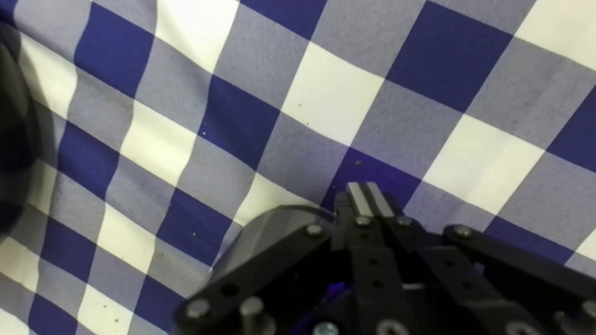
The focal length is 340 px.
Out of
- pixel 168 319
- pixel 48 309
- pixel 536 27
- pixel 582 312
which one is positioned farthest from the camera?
pixel 48 309

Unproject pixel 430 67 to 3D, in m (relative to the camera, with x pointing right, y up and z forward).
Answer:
(0.068, 0.052, 0.175)

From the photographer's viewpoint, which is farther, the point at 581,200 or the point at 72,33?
the point at 72,33

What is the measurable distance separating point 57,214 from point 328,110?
0.744ft

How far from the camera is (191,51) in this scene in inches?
7.93

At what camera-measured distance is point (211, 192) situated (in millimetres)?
227

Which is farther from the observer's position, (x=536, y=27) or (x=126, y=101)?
(x=126, y=101)

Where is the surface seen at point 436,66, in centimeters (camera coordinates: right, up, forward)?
(7.1, 5.2, 17.4)

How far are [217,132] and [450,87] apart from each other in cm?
13.5

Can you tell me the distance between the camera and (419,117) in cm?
18.3

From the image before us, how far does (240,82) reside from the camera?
0.200m

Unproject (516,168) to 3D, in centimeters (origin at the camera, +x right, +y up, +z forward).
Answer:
(11.5, 0.0, 17.9)

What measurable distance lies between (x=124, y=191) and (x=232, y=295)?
18.8cm

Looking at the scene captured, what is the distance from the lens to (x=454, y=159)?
0.607ft

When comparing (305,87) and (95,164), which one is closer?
(305,87)

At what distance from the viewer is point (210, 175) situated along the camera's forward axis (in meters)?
0.223

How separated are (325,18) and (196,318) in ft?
0.513

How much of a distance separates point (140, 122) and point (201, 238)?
89mm

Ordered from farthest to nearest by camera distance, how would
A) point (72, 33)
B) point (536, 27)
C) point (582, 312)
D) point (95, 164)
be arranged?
point (95, 164), point (72, 33), point (536, 27), point (582, 312)

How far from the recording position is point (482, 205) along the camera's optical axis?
0.618 ft

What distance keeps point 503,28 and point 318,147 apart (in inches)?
4.27

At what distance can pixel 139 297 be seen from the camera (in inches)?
10.66

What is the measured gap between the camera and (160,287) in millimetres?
262
